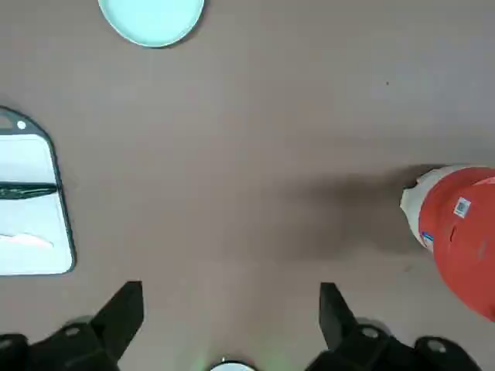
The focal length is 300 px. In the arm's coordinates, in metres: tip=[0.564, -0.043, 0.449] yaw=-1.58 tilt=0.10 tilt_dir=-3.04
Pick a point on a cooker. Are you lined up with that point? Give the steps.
Cooker: pixel (464, 240)
Spot straight below the gripper: (245, 163)
Offset right in the picture ~ 0.307 m
Offset up in the picture ~ -0.079 m
Picture right, in the arm's axes = (cos(yaw), sin(yaw)) = (cos(-1.58), sin(-1.58)) = (-0.009, -1.000)
Picture up, in the arm's axes = (-sin(yaw), cos(yaw)) = (1.000, -0.009)
Move = offset right * picture right + offset up * picture up = 0.307 * (-0.009, -1.000) + (-0.079) * (1.000, -0.009) = (-0.082, -0.306) m
Target = tip + move = (0.564, -0.043) + (-0.082, -0.306) = (0.482, -0.349) m
Distance to move = sqrt((-0.082)**2 + (-0.306)**2) = 0.317 m
Lined up (within 0.02 m)? 0.317 >= 0.02, so no
